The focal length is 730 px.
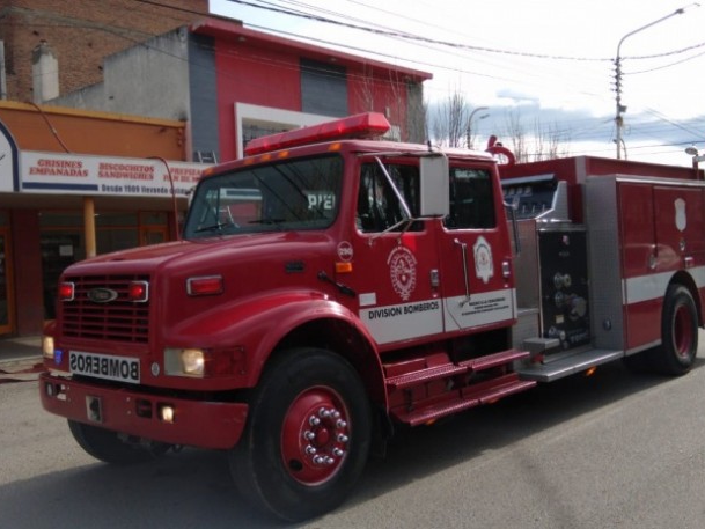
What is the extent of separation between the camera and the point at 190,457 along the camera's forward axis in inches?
238

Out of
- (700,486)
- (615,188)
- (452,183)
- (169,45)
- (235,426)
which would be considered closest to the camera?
(235,426)

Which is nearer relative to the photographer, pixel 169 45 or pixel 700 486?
pixel 700 486

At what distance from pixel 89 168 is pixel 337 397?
892 centimetres

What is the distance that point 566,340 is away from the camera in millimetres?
7648

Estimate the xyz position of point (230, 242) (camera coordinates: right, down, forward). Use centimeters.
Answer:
(-81, -15, 485)

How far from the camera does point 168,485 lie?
5.32 metres

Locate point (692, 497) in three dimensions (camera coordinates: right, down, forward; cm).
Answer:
(220, 151, 488)

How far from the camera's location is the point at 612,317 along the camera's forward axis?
791 cm

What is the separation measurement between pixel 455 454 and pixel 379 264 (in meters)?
1.84

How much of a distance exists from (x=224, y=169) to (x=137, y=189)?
7.41 m

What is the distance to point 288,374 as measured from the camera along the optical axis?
4.39 m

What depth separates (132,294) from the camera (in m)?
4.39

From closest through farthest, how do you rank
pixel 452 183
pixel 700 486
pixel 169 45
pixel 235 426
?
pixel 235 426, pixel 700 486, pixel 452 183, pixel 169 45

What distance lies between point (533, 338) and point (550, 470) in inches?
62.4

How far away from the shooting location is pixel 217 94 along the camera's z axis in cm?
1767

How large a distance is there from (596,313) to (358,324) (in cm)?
416

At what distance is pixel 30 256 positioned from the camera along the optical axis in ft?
47.5

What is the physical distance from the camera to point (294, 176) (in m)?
5.43

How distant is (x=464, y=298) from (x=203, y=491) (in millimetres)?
2521

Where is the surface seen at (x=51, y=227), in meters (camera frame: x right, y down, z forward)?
(-6.25, -0.77, 14.85)

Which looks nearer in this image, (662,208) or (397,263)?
(397,263)

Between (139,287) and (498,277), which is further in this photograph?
(498,277)
